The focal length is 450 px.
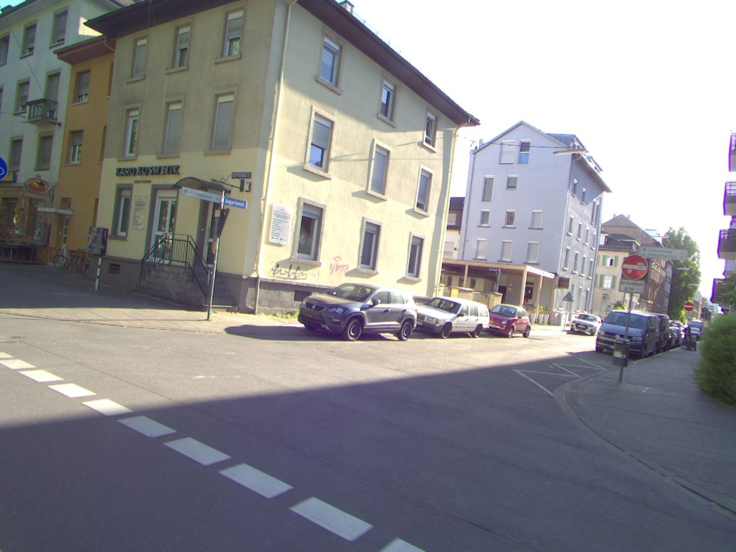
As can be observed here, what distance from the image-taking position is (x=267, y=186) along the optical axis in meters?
14.4

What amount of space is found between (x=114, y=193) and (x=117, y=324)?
10.2 metres

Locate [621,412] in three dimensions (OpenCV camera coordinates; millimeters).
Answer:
(4359, 2256, 7518)

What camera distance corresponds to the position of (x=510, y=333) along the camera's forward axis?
70.5 feet

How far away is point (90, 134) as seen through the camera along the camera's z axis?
2163 cm

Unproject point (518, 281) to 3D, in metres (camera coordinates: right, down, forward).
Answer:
(13.08, 0.50, 38.74)

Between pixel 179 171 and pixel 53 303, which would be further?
pixel 179 171

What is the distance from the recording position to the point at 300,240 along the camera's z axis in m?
16.1

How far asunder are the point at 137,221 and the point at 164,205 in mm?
1175

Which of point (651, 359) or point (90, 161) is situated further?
point (90, 161)

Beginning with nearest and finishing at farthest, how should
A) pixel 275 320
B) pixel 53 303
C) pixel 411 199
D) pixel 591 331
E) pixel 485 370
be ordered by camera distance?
pixel 485 370 → pixel 53 303 → pixel 275 320 → pixel 411 199 → pixel 591 331

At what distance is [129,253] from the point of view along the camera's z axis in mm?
17591

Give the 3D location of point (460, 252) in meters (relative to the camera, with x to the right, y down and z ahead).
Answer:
(8.68, -2.07, 42.00)

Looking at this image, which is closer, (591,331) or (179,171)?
(179,171)

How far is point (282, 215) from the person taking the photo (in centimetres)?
1494

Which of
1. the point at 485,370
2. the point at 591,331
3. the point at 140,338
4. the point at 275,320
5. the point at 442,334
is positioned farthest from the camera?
the point at 591,331

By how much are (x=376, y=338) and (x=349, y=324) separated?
7.70ft

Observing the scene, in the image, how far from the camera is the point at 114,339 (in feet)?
27.6

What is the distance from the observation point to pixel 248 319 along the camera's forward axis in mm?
13484

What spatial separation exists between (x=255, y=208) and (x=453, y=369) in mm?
7845

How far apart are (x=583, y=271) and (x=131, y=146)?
3931 centimetres

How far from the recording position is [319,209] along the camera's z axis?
1611cm

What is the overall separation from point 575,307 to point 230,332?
125 feet
